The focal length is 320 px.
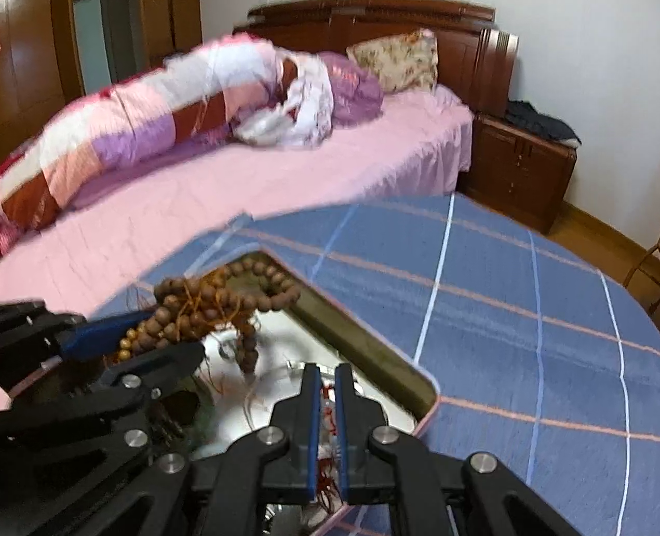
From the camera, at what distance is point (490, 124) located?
1.246m

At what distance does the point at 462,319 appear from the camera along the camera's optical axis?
8.27 inches

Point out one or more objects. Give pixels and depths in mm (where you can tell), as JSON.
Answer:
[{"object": "red-corded pendant", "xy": [327, 413]}, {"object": "tin", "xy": [374, 353], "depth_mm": 161}]

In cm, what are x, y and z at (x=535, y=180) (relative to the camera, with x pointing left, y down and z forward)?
(-96.0, -42.9, 123.5)

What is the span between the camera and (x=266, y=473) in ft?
0.207

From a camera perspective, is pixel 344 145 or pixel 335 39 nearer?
pixel 344 145

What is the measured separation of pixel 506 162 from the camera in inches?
50.77

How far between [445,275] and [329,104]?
2.789 ft

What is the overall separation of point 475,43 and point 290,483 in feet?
5.823

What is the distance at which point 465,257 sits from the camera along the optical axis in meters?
0.254

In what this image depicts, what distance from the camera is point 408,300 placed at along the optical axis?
0.223m

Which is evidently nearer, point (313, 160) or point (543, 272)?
point (543, 272)

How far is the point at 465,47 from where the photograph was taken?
3.962 feet

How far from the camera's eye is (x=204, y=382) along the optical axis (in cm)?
17.2

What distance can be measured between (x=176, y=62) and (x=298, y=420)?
37.69 inches

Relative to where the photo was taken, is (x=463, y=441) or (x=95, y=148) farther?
(x=95, y=148)

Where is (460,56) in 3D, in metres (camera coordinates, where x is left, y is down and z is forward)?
(-0.654, -1.072, 1.241)

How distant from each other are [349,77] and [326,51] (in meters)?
0.911
